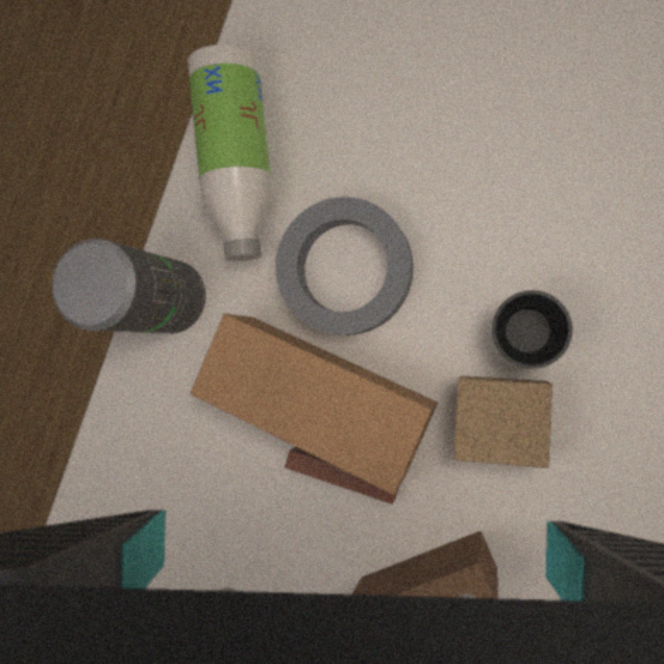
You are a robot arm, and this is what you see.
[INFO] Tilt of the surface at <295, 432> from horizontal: 0 degrees
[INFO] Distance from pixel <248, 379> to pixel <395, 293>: 134 mm
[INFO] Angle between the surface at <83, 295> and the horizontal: 0 degrees
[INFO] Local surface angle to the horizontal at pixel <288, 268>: 0 degrees
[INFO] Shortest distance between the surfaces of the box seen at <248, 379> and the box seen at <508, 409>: 17 mm
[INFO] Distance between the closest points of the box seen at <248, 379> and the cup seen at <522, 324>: 64 mm
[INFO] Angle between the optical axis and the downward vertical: 14 degrees
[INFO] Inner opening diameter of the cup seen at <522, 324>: 52 mm
